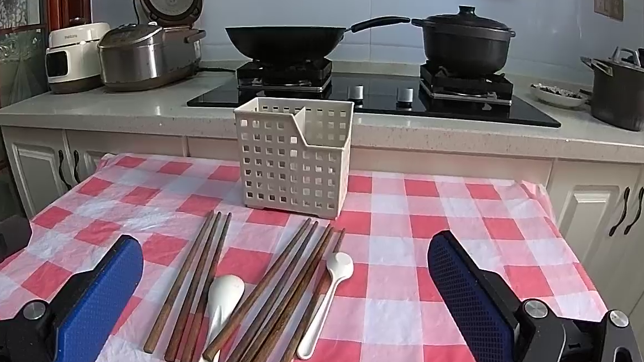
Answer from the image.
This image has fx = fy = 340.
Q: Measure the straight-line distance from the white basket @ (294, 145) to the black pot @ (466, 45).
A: The actual distance between the white basket @ (294, 145) and the black pot @ (466, 45) is close to 504 mm.
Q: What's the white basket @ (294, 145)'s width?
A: The white basket @ (294, 145) is approximately 147 mm in width.
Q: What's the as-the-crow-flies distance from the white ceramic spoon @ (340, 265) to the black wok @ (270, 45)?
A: The 3D distance between the white ceramic spoon @ (340, 265) and the black wok @ (270, 45) comes to 562 mm.
